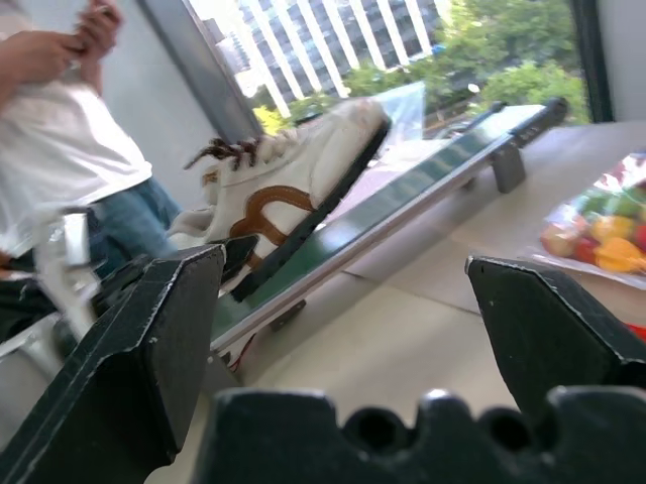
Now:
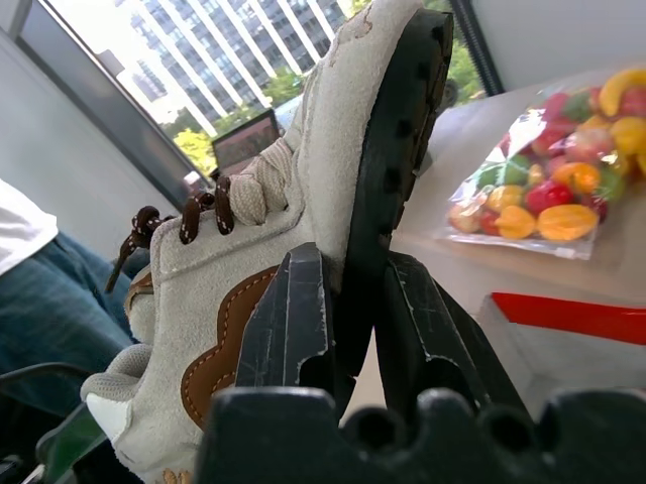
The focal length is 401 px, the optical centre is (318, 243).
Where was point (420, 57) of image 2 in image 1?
moved
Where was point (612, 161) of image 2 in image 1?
out of view
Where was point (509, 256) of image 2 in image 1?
[603, 288]
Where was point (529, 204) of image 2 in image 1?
[639, 239]
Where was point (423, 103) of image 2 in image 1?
moved
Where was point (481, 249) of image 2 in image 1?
[572, 275]
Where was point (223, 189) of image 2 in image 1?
moved
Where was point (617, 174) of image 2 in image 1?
out of view
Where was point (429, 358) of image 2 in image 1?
on the gripper
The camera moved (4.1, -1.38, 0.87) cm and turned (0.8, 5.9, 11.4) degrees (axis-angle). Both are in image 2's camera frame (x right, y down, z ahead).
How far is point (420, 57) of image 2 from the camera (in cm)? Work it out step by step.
Same point in image 1: it moved, so can't triangulate
Depth ≈ 8.8 cm
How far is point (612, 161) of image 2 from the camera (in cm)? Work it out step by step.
Same point in image 1: out of view, so can't triangulate
Depth ≈ 31.5 cm
